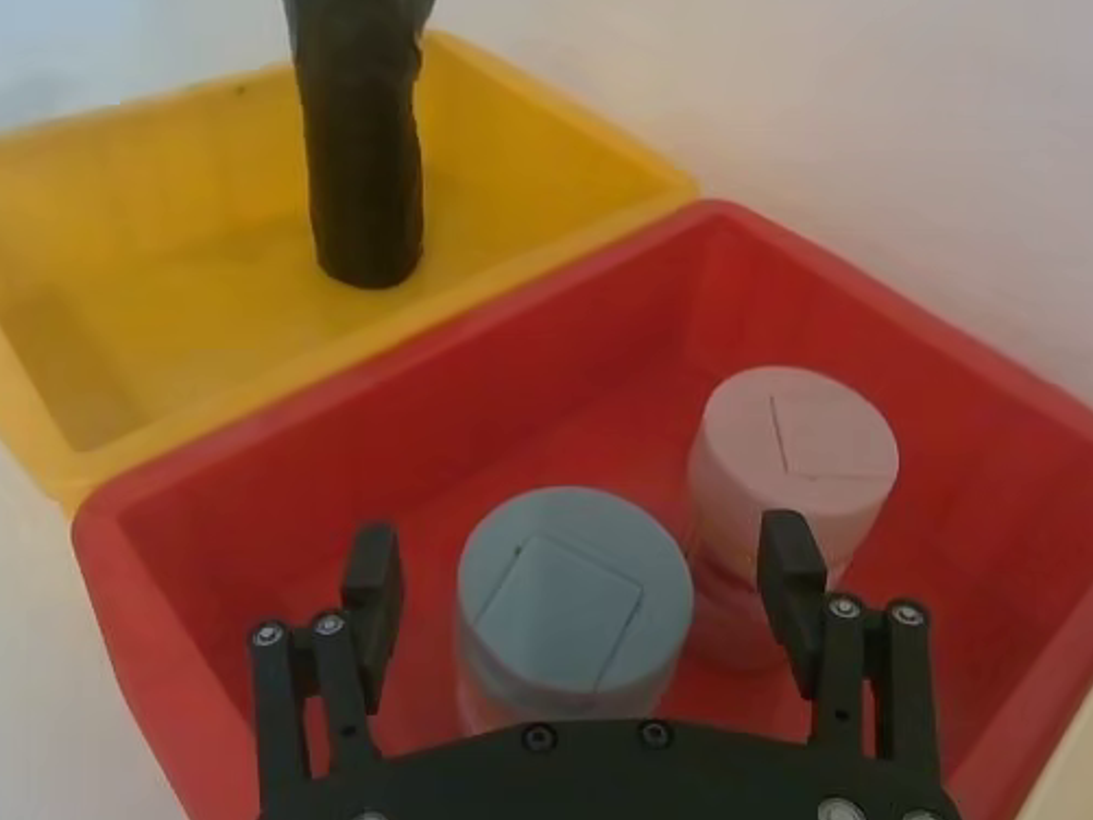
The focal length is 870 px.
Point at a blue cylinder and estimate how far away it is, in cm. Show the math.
Pixel: (572, 594)
Endpoints: (459, 608), (692, 596)
Span in the image = √((692 - 459)² + (608 - 596)²) = 233 px
True span ≈ 4.9 cm
Distance = focal length · true span / span in the image = 870 · 4.9 / 233 = 18.3 cm
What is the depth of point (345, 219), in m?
0.348
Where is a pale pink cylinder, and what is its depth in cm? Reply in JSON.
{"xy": [795, 448], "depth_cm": 21.7}
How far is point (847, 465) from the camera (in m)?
0.214
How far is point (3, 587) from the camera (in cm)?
25.9
